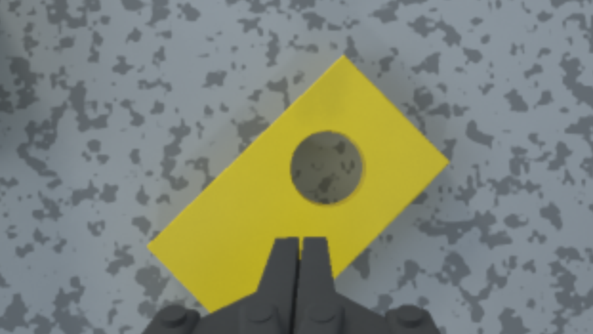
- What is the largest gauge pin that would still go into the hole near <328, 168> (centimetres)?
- 2 centimetres
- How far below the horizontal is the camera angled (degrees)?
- 89°
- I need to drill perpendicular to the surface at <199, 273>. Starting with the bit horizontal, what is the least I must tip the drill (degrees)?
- 90°
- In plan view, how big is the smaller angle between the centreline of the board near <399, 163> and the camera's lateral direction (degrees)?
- 44°
